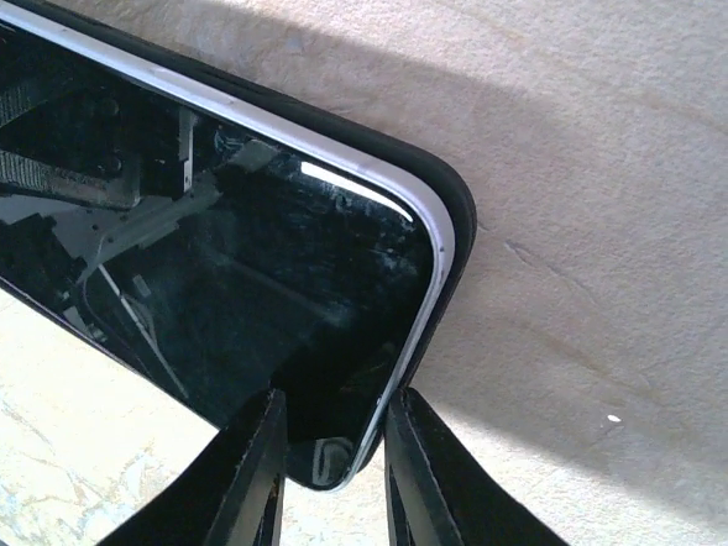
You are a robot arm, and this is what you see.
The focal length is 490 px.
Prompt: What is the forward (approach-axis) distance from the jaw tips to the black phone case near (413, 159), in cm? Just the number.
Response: 1.4

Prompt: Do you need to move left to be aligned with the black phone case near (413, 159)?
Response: no

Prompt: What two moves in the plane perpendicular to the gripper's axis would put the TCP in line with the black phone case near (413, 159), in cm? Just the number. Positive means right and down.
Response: 1.4, -4.8

